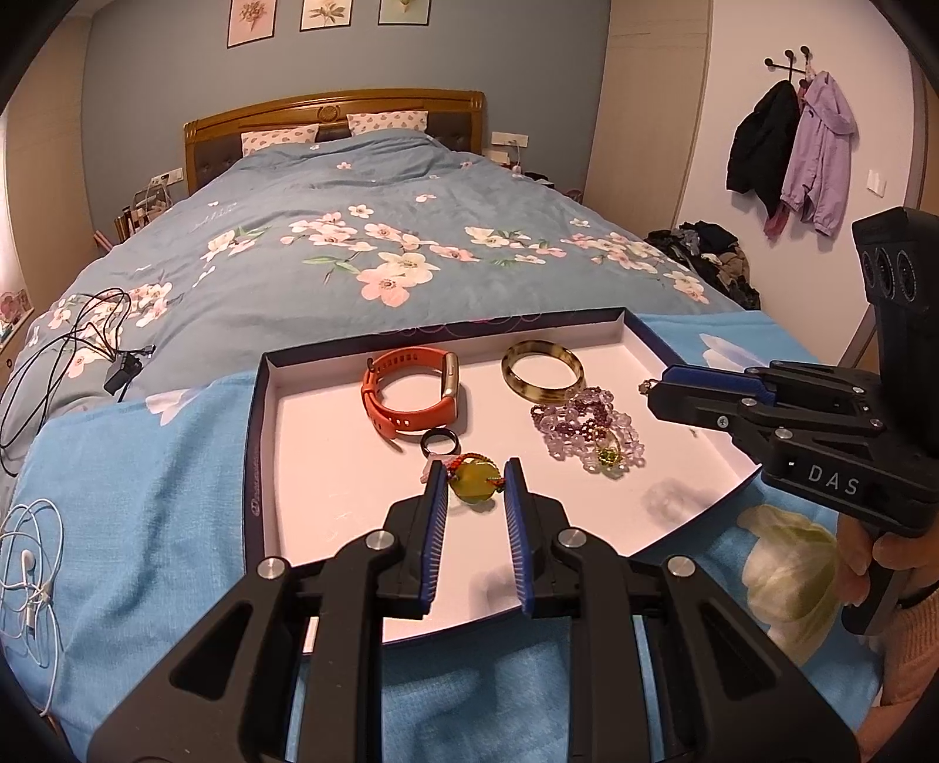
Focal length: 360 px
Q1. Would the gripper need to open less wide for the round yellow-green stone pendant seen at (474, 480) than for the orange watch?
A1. yes

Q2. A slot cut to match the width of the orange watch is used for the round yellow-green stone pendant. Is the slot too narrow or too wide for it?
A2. too wide

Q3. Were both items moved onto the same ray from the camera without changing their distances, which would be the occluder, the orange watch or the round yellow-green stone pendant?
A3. the round yellow-green stone pendant

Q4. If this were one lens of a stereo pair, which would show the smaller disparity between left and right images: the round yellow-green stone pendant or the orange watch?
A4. the orange watch

